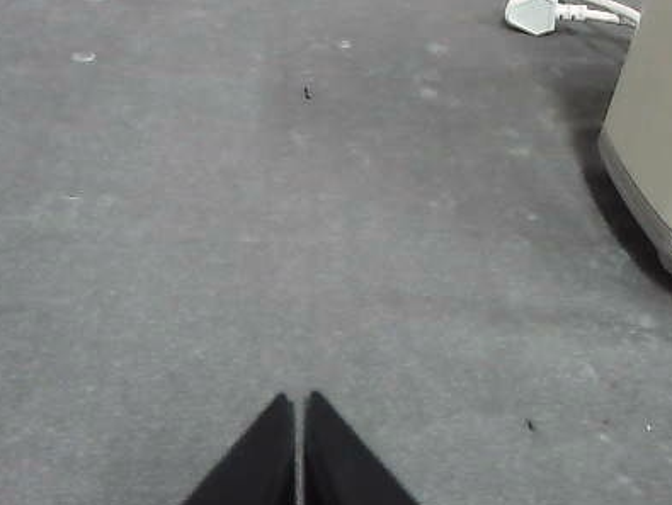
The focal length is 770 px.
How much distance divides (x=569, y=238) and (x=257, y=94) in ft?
0.67

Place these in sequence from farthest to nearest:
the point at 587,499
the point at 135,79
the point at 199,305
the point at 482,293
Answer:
1. the point at 135,79
2. the point at 482,293
3. the point at 199,305
4. the point at 587,499

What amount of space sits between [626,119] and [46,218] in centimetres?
27.6

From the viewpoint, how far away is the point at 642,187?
1.168 feet

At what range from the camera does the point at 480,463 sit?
26.3 cm

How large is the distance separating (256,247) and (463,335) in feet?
0.33

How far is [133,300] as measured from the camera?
30.8 centimetres

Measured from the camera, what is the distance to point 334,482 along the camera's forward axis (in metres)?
0.09

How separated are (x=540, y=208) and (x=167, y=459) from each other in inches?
9.04

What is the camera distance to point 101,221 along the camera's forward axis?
0.35 m

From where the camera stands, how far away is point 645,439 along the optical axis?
279 millimetres

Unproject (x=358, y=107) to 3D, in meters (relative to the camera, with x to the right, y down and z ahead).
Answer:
(0.013, -0.087, 0.464)

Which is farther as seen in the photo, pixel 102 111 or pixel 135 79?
pixel 135 79

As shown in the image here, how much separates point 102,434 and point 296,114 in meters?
0.24

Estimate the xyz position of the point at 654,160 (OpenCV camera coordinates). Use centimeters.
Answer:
(14.0, -4.1, 34.7)

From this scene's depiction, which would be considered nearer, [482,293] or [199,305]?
[199,305]

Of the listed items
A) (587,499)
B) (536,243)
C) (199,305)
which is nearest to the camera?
(587,499)

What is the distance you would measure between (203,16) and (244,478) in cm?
51.2

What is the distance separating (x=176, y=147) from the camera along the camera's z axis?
407 mm

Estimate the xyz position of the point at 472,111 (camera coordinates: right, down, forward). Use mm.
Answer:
(83, -86, 473)

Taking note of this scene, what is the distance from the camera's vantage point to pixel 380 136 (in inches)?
17.19

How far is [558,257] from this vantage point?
1.183ft

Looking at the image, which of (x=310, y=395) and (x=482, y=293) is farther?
(x=482, y=293)
